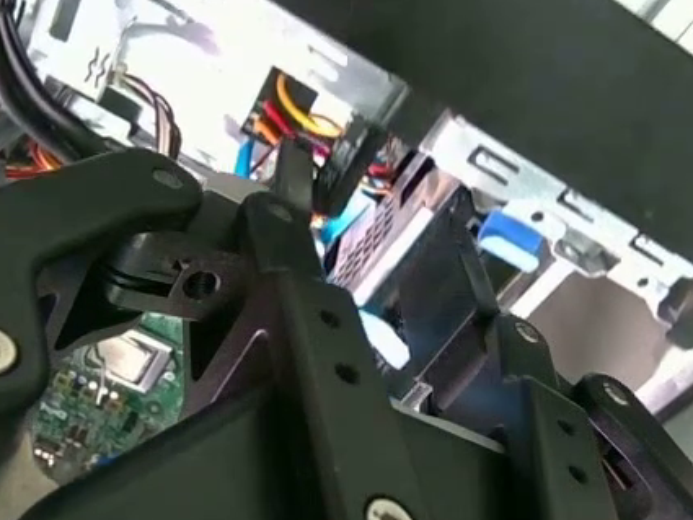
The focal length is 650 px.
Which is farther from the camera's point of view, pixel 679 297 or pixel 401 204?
pixel 401 204

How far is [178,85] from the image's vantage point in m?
0.32

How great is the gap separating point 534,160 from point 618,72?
24 mm

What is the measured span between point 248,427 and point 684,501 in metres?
0.07

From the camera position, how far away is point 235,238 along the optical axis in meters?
0.12

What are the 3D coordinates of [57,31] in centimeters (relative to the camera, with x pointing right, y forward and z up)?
(-11.5, 25.0, 9.1)

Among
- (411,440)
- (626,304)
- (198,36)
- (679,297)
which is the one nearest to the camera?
(411,440)

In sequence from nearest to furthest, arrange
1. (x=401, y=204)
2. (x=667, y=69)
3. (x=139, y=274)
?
(x=139, y=274)
(x=667, y=69)
(x=401, y=204)

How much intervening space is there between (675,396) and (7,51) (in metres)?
0.22

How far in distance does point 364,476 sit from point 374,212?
0.18 meters

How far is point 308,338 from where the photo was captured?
84mm

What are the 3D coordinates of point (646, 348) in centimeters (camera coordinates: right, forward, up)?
(9.1, 20.0, -2.7)

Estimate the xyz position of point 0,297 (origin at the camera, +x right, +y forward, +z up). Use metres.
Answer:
(-0.040, 0.072, -0.004)

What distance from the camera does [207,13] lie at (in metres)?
0.14

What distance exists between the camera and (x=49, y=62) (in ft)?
0.85

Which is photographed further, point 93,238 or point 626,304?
point 626,304

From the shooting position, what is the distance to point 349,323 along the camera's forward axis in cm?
9.2

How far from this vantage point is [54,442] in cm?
44.6

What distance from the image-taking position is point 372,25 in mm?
132

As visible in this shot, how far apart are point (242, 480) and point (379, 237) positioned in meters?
0.15

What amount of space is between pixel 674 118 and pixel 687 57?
0.041 ft

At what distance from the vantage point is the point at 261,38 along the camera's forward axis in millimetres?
137

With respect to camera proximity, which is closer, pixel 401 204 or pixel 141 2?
pixel 401 204
